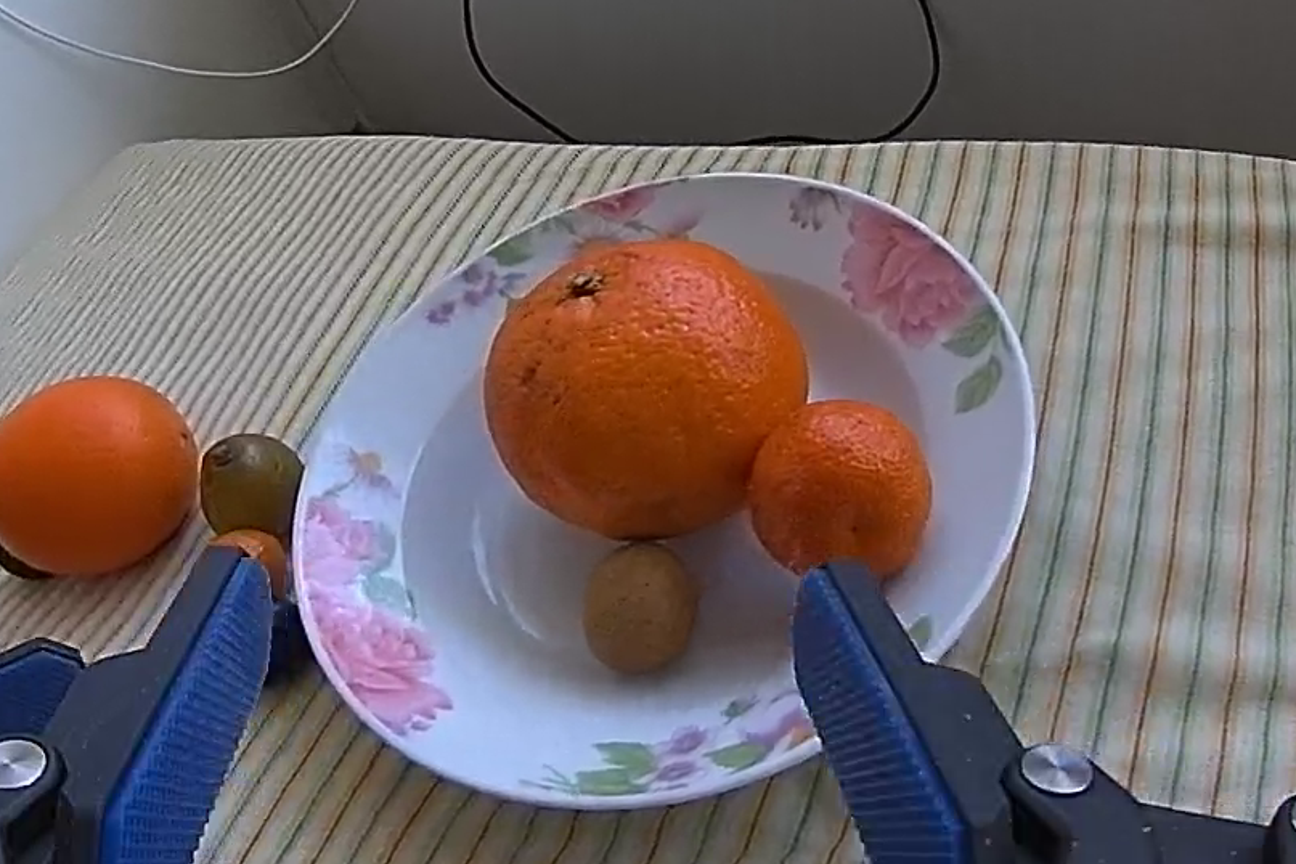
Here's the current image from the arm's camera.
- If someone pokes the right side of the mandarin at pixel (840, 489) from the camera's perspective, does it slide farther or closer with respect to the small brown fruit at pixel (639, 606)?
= closer
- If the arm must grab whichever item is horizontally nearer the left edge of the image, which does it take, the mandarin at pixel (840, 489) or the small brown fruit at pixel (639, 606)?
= the small brown fruit
